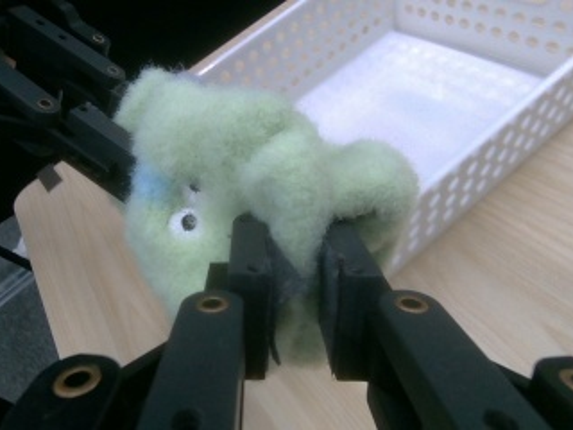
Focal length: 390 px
the spot at pixel (561, 375) depth from viewpoint - 0.057 meters.
closer to camera (the spot at pixel (77, 88) vs the spot at pixel (278, 119)) - The spot at pixel (278, 119).
range offset the spot at pixel (436, 233) behind the spot at pixel (222, 153) - 0.165 meters.
the spot at pixel (305, 181) depth (from camera) - 0.084 meters.
